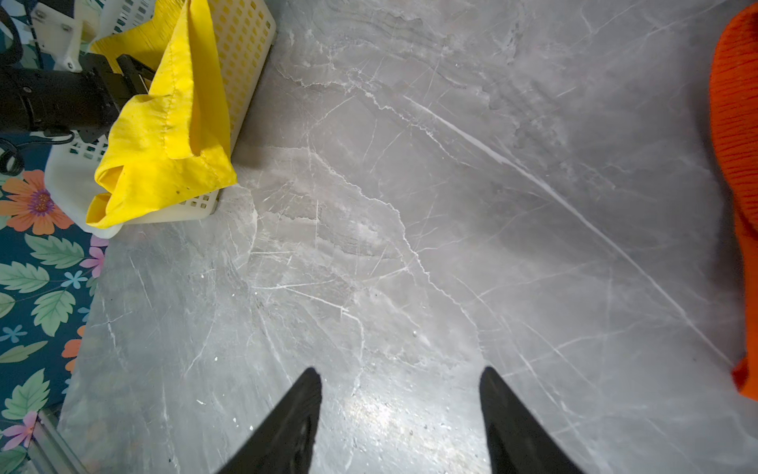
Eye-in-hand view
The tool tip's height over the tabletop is 13.2 cm.
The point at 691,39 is 0.0 cm above the tabletop.
